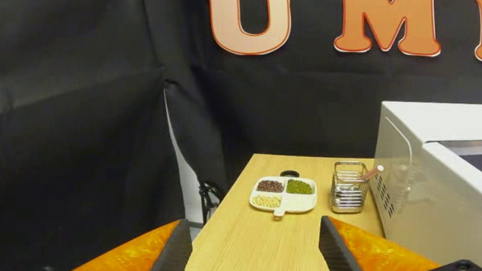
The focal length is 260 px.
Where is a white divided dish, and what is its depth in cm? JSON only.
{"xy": [294, 203], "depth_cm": 56.8}
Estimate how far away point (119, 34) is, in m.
0.805
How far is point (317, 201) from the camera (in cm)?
59.6
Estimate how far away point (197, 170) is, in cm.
118.4
